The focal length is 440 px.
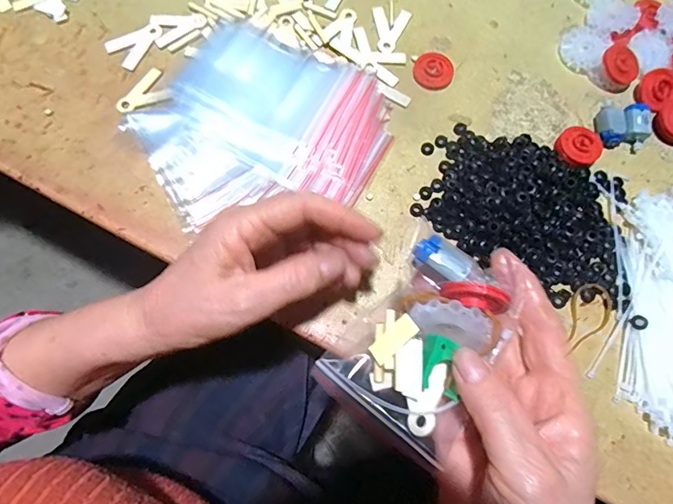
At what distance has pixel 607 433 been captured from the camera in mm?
291

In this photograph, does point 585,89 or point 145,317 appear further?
point 585,89

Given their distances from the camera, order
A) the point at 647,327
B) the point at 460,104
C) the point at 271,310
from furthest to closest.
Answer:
1. the point at 460,104
2. the point at 647,327
3. the point at 271,310

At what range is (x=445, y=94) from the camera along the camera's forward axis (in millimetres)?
361

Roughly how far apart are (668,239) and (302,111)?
282mm

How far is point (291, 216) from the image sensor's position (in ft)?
0.79

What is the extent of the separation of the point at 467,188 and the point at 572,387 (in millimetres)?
163

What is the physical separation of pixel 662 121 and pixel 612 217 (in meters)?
0.09

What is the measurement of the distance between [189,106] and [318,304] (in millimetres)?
179

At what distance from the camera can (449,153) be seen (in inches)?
13.54

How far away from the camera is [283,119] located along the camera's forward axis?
341mm

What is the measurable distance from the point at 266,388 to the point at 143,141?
0.740 ft

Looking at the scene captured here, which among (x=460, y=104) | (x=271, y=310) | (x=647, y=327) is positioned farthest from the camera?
(x=460, y=104)

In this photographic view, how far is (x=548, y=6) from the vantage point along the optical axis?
0.39m

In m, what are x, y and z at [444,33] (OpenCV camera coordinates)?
(0.091, -0.185, 0.375)

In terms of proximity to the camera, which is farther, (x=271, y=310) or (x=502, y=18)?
(x=502, y=18)

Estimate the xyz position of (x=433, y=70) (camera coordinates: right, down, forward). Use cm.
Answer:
(7.9, -14.8, 36.0)

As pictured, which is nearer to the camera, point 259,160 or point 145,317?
point 145,317

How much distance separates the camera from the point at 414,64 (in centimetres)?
36.4

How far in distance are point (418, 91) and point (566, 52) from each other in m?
0.13

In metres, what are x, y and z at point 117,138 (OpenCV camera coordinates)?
(-0.166, -0.086, 0.336)

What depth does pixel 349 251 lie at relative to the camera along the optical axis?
259mm

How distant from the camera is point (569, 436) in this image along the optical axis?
19.5cm
